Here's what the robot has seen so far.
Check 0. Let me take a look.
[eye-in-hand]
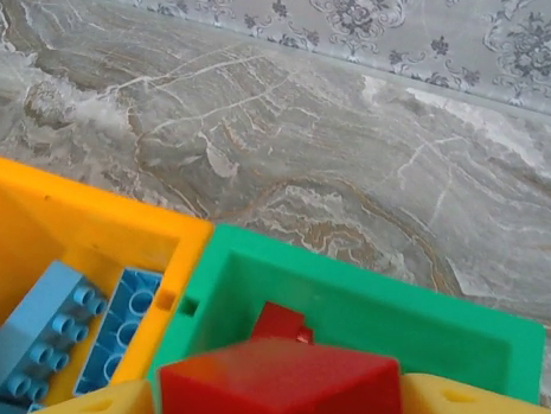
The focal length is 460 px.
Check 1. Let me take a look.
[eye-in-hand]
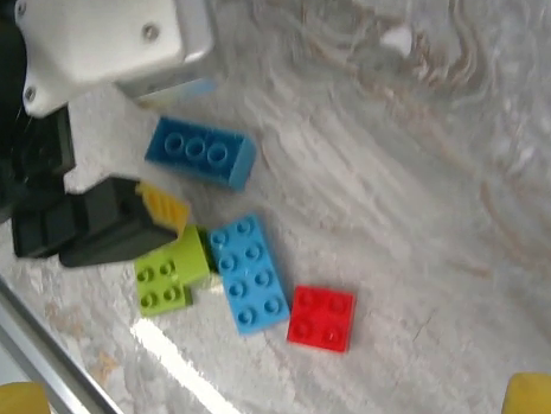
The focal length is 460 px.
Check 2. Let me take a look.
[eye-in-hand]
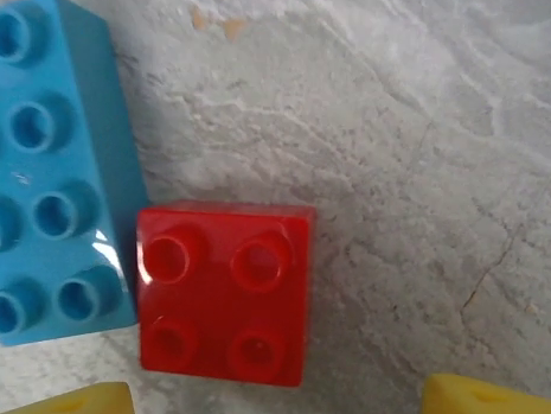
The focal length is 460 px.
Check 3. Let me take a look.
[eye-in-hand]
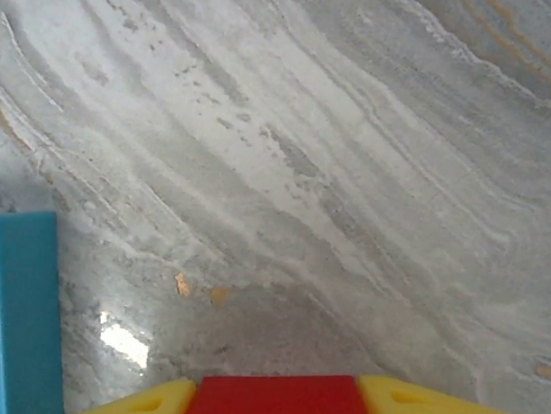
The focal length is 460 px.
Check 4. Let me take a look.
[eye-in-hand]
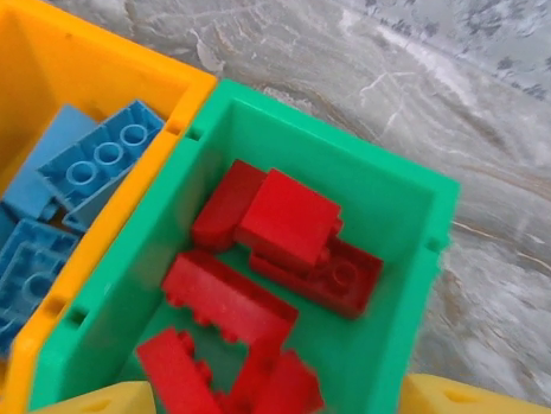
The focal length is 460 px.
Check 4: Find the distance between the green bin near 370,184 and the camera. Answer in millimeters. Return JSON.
{"estimate_mm": 215}
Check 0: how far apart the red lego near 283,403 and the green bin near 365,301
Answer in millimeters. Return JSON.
{"estimate_mm": 94}
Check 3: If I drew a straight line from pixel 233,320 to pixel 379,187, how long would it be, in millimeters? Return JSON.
{"estimate_mm": 40}
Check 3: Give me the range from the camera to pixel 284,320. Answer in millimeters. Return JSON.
{"estimate_mm": 94}
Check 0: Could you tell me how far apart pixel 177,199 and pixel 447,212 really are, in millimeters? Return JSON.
{"estimate_mm": 158}
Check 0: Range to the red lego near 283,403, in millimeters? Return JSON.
{"estimate_mm": 74}
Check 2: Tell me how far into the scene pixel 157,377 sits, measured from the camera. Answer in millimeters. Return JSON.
{"estimate_mm": 109}
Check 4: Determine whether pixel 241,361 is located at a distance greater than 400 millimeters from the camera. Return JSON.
{"estimate": false}
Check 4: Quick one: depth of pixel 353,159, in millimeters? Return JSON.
{"estimate_mm": 208}
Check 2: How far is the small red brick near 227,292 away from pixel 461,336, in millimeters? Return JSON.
{"estimate_mm": 51}
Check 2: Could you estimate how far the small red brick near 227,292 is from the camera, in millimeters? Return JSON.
{"estimate_mm": 84}
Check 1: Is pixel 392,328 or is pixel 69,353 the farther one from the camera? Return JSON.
{"estimate": "pixel 69,353"}
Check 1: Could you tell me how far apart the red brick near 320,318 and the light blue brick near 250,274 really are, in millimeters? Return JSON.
{"estimate_mm": 47}
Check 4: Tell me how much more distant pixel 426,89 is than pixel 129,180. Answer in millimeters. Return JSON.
{"estimate_mm": 144}
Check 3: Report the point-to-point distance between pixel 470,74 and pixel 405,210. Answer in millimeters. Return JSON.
{"estimate_mm": 29}
